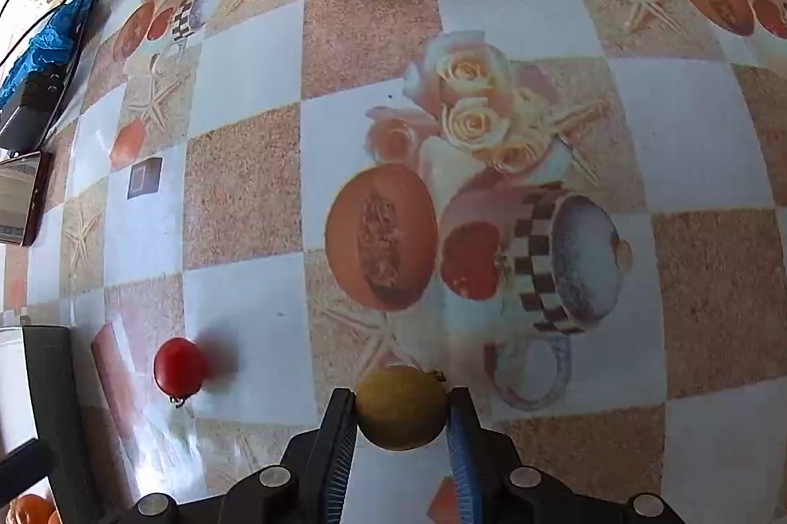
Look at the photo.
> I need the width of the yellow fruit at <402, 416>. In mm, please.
Approximately 27 mm.
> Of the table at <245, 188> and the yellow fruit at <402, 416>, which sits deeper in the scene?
The table is more distant.
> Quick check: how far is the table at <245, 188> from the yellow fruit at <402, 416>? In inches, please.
They're about 4.4 in apart.
